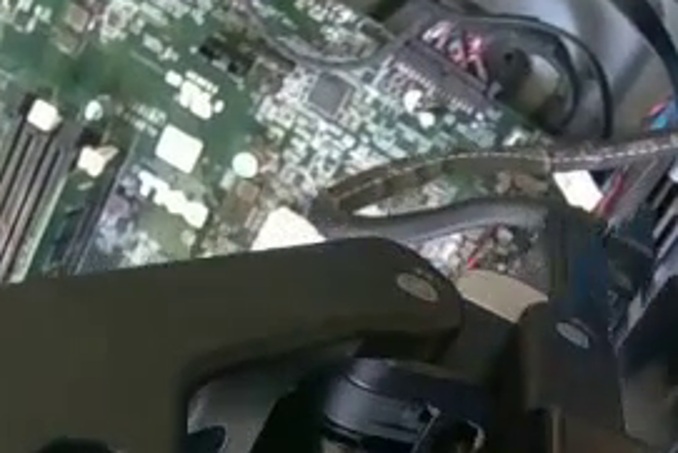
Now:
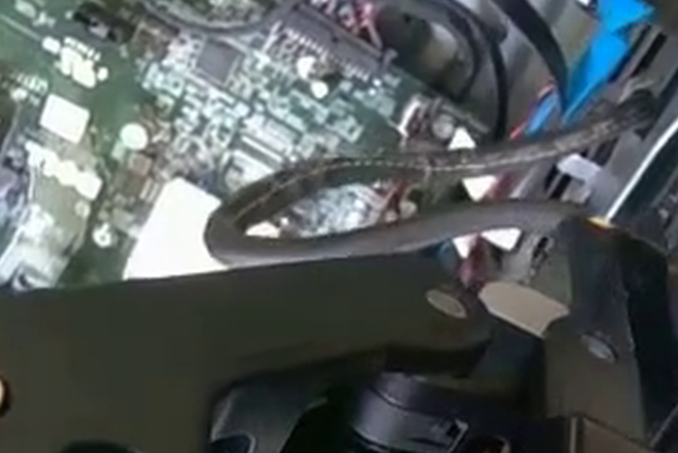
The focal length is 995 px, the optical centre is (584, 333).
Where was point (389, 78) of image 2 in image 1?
[491, 112]
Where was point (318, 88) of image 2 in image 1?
[424, 120]
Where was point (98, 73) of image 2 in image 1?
[215, 106]
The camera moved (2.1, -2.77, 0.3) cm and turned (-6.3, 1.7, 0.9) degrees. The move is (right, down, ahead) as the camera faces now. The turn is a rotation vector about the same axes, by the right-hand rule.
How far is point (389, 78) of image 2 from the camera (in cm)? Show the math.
In image 1: (491, 112)
Lens distortion: small
With the camera's turn undone = (491, 112) rotated by (6.3, -1.7, -0.9) degrees = (453, -5)
Shift in y = -5 − 78 = -83 px
Pixels from centre = -5 − 333 = -338 px
Depth = (focal length × move down − pixels from centre × move ahead) / shift = (995 × (-2.77) − (-338) × 0.3) / (-83) = (-2756.15 − (-101.4)) / (-83) = -2654.75 / (-83) = 32.0 cm
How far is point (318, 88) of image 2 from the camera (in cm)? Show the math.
In image 1: (424, 120)
Lens distortion: small
With the camera's turn undone = (424, 120) rotated by (6.3, -1.7, -0.9) degrees = (384, 4)
Shift in y = 4 − 88 = -84 px
Pixels from centre = 4 − 333 = -329 px
Depth = (focal length × move down − pixels from centre × move ahead) / shift = (995 × (-2.77) − (-329) × 0.3) / (-84) = (-2756.15 − (-98.7)) / (-84) = -2657.45 / (-84) = 31.6 cm
